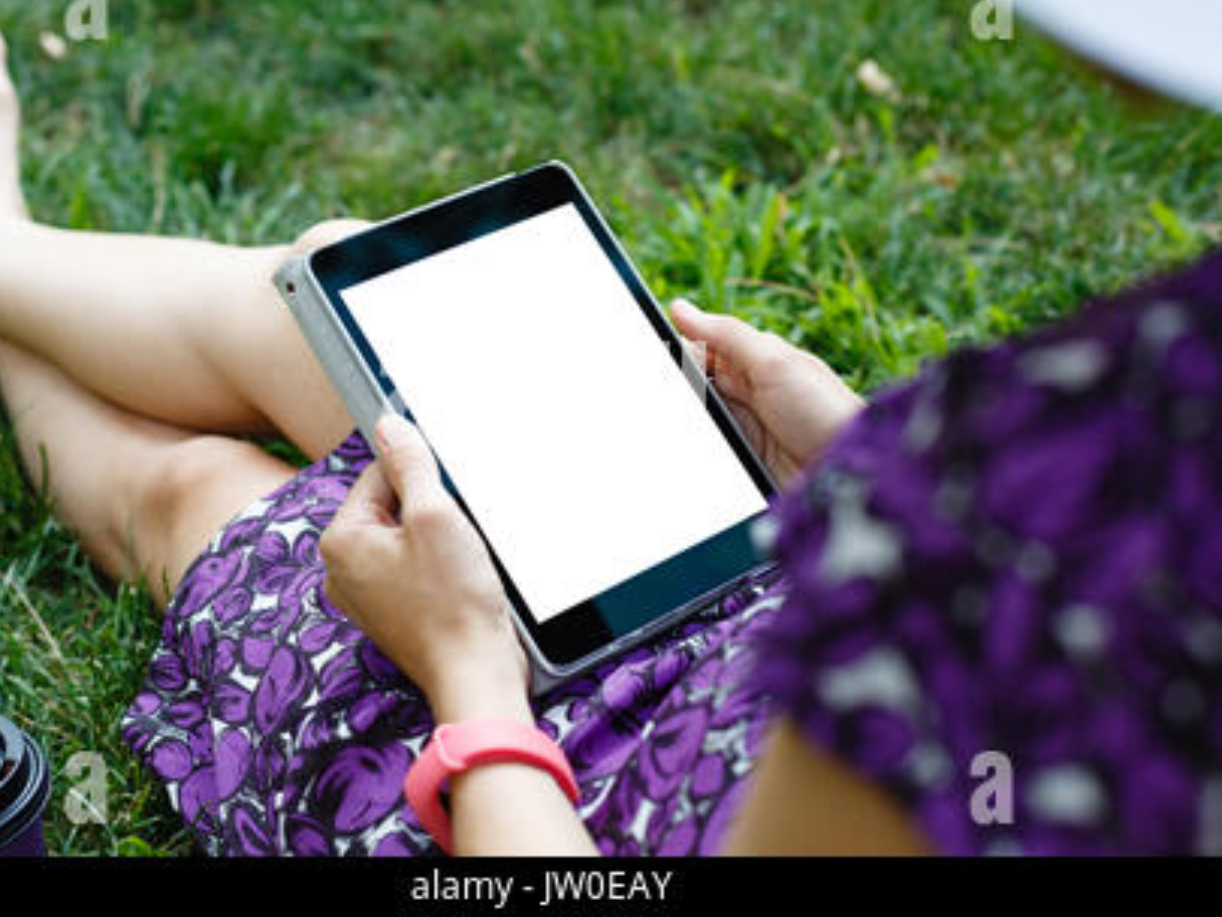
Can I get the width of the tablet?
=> 10.8 cm
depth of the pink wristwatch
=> 71.8 cm
